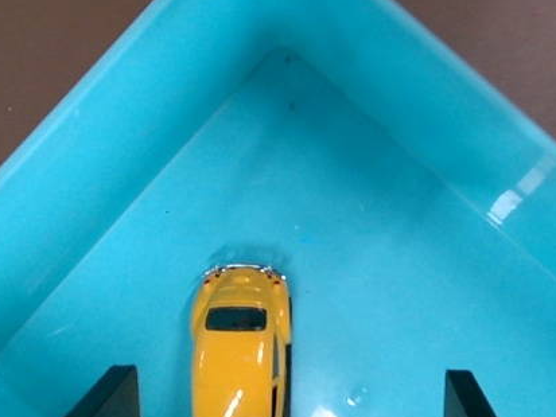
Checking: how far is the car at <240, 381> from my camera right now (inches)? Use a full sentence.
In camera coordinates, the car at <240, 381> has a depth of 9.1 in.
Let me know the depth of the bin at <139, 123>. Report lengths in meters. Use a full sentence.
The bin at <139, 123> is at a depth of 0.214 m.
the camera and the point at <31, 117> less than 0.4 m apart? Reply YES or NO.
YES
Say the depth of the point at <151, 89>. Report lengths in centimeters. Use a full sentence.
The range from the camera to the point at <151, 89> is 20.2 cm.
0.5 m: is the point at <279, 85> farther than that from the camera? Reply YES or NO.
NO
